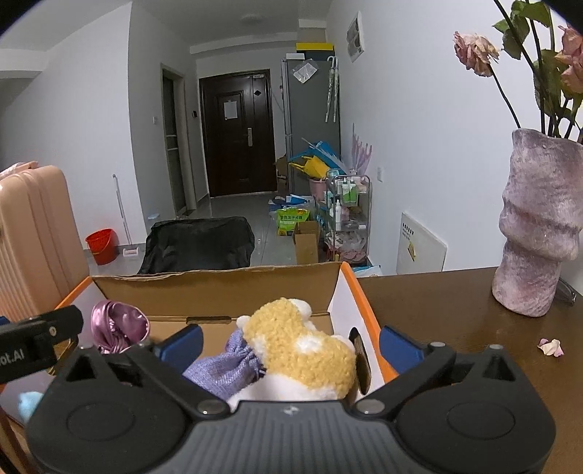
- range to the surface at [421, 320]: 299 millimeters
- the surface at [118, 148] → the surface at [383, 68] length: 2356 millimeters
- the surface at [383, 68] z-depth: 1164 millimeters
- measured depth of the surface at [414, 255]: 1122 millimeters
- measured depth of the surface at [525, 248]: 253 millimeters
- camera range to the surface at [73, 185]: 2130 millimeters
